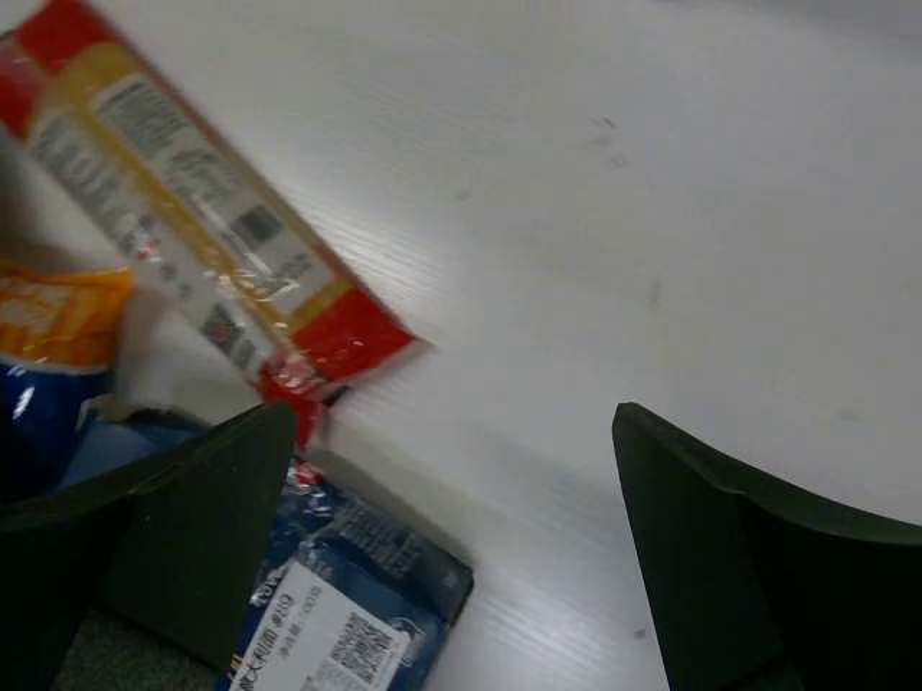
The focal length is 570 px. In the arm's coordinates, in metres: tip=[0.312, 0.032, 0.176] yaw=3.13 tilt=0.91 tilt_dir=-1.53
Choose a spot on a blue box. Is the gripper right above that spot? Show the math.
Blue box: at (346, 603)
Going straight down, the gripper lands at: (487, 387)
Gap right in the image: about -0.060 m
Gap up in the image: about -0.094 m
Image right, in the arm's axes = (cos(yaw), sin(yaw)) = (cos(3.13), sin(3.13)) = (-1.000, 0.012)
Image up, in the arm's axes = (-sin(yaw), cos(yaw)) = (-0.012, -1.000)
Move = gap right * image right + gap up * image up = -0.060 * (-1.000, 0.012) + (-0.094) * (-0.012, -1.000) = (0.061, 0.093) m
Target = tip + move = (0.312, 0.032) + (0.061, 0.093) = (0.373, 0.125) m
Distance to move = sqrt(0.061^2 + 0.093^2) = 0.111 m
Lined up (within 0.02 m)? 0.111 >= 0.02, so no
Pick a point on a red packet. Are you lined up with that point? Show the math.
Red packet: at (188, 244)
Going straight down, the gripper lands at: (487, 387)
Gap right in the image: about -0.159 m
Gap up in the image: about 0.077 m
Image right, in the arm's axes = (cos(yaw), sin(yaw)) = (cos(3.13), sin(3.13)) = (-1.000, 0.012)
Image up, in the arm's axes = (-sin(yaw), cos(yaw)) = (-0.012, -1.000)
Move = gap right * image right + gap up * image up = -0.159 * (-1.000, 0.012) + 0.077 * (-0.012, -1.000) = (0.158, -0.079) m
Target = tip + move = (0.312, 0.032) + (0.158, -0.079) = (0.470, -0.047) m
Distance to move = sqrt(0.158^2 + (-0.079)^2) = 0.177 m
Lined up (within 0.02 m)? 0.177 >= 0.02, so no
